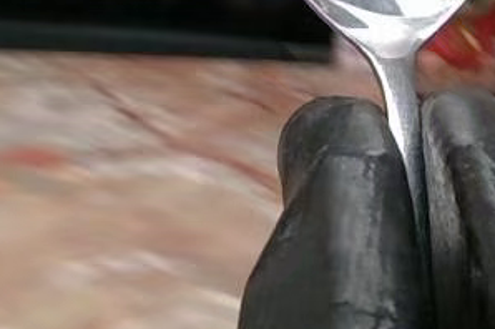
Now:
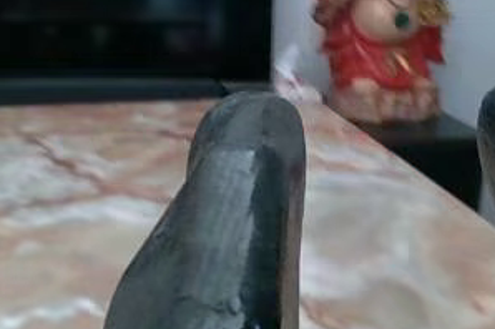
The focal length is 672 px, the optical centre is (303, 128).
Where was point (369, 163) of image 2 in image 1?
hidden
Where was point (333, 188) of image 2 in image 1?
hidden
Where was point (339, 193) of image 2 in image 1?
hidden
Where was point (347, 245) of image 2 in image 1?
hidden
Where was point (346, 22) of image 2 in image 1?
out of view
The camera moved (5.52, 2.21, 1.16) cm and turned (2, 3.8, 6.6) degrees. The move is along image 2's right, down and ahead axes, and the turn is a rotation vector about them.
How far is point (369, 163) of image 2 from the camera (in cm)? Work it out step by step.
Match in image 1: hidden, so can't triangulate
Estimated depth ≈ 69.5 cm
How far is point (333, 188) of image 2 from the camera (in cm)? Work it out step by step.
Match in image 1: hidden, so can't triangulate
Estimated depth ≈ 61.9 cm
